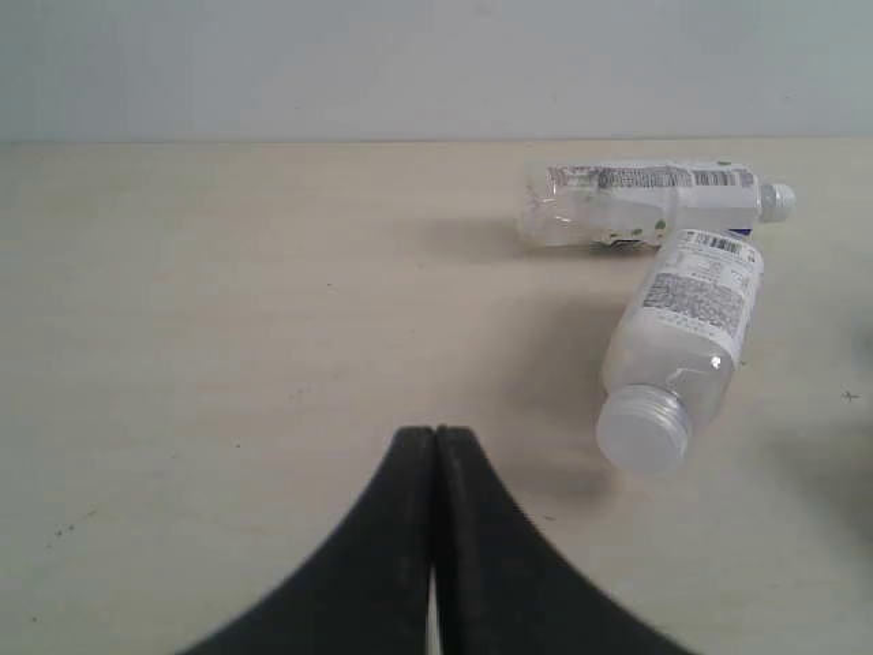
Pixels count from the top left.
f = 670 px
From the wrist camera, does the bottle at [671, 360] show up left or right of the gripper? right
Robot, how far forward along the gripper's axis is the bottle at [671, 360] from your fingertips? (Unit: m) approximately 0.195 m
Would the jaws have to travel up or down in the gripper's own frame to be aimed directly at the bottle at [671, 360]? down
